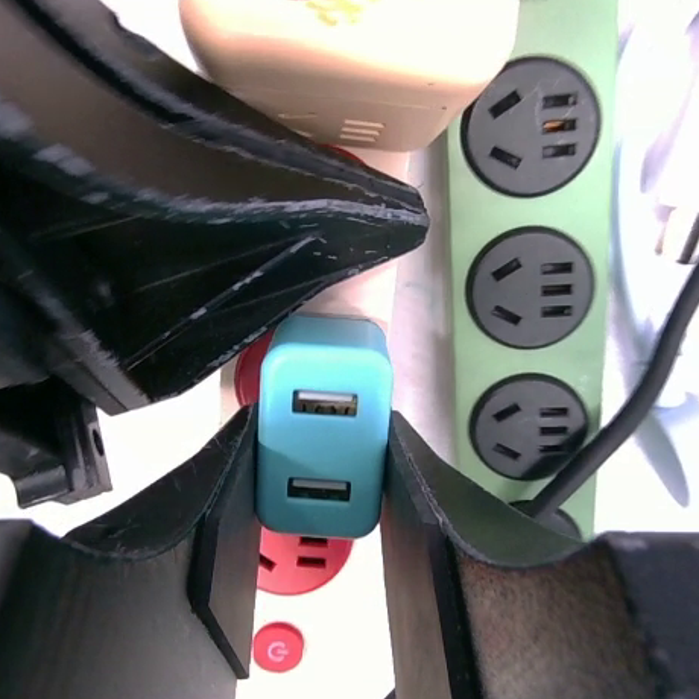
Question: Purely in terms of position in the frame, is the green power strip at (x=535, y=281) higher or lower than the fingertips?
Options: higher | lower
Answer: higher

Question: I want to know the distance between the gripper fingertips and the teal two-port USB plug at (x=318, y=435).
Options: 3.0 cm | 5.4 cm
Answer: 3.0 cm

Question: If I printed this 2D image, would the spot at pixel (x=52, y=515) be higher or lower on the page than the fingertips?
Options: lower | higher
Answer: lower

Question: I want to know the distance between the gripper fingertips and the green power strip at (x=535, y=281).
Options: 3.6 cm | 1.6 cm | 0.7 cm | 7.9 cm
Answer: 7.9 cm

